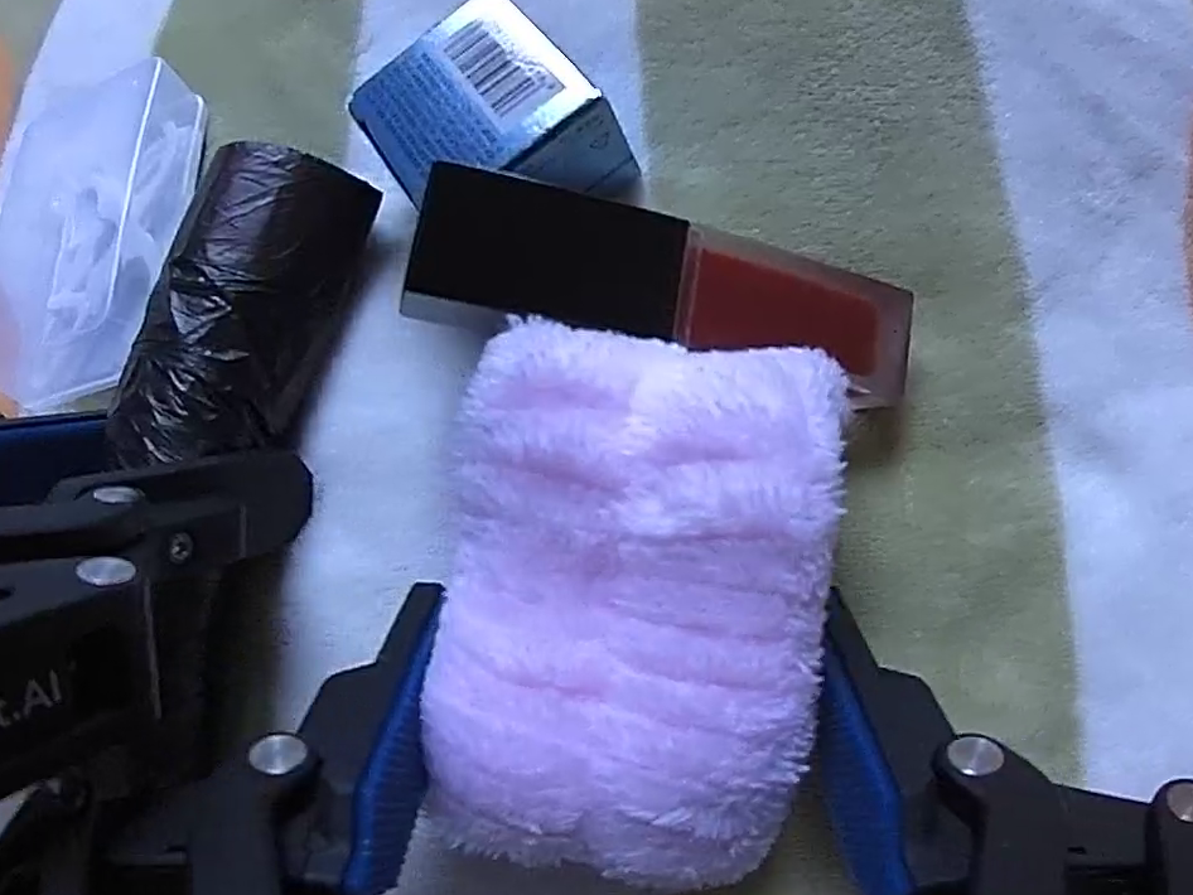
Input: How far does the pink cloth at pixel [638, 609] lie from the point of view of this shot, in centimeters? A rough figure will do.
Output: Roughly 9 cm from the viewpoint.
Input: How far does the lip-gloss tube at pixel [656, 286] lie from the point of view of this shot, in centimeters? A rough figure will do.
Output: Roughly 11 cm from the viewpoint.
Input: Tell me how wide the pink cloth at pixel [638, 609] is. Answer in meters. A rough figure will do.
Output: The pink cloth at pixel [638, 609]: about 0.05 m.
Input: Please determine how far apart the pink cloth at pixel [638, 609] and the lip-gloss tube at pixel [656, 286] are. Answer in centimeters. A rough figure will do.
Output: My estimate is 5 cm.
